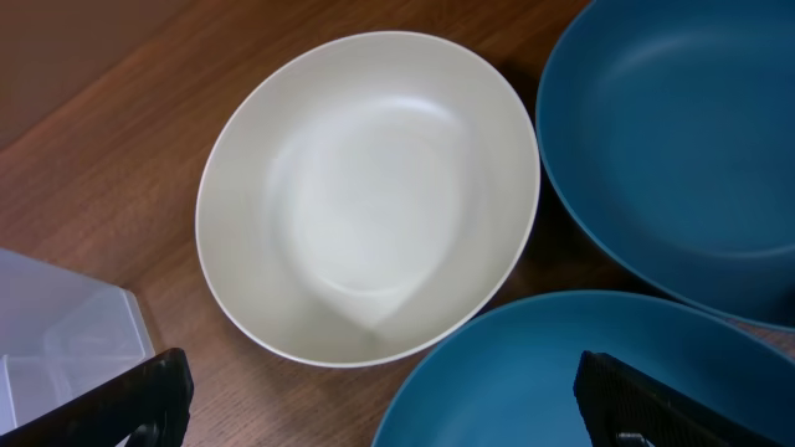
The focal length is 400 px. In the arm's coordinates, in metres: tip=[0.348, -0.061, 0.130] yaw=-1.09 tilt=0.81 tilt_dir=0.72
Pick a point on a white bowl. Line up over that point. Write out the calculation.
White bowl: at (370, 180)
Spot straight below the gripper: (449, 369)
Gap right in the picture ≈ -0.053 m
Gap up in the picture ≈ 0.123 m
Picture right, in the arm's axes = (cos(yaw), sin(yaw)) = (cos(-1.09), sin(-1.09)) = (0.462, -0.887)
Picture up, in the arm's axes = (-sin(yaw), cos(yaw)) = (0.887, 0.462)
Move = gap right * picture right + gap up * picture up = -0.053 * (0.462, -0.887) + 0.123 * (0.887, 0.462) = (0.085, 0.104) m
Goal = tip + move = (0.348, -0.061) + (0.085, 0.104) = (0.433, 0.043) m
Distance to move = sqrt(0.085^2 + 0.104^2) = 0.134 m
Already lined up (within 0.02 m)? 0.134 >= 0.02, so no
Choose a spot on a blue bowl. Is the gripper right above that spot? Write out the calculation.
Blue bowl: at (666, 103)
Spot straight below the gripper: (449, 369)
Gap right in the picture ≈ 0.135 m
Gap up in the picture ≈ 0.153 m
Picture right, in the arm's axes = (cos(yaw), sin(yaw)) = (cos(-1.09), sin(-1.09)) = (0.462, -0.887)
Picture up, in the arm's axes = (-sin(yaw), cos(yaw)) = (0.887, 0.462)
Move = gap right * picture right + gap up * picture up = 0.135 * (0.462, -0.887) + 0.153 * (0.887, 0.462) = (0.198, -0.049) m
Goal = tip + move = (0.348, -0.061) + (0.198, -0.049) = (0.546, -0.110) m
Distance to move = sqrt(0.198^2 + (-0.049)^2) = 0.204 m
Lined up (within 0.02 m)? 0.204 >= 0.02, so no
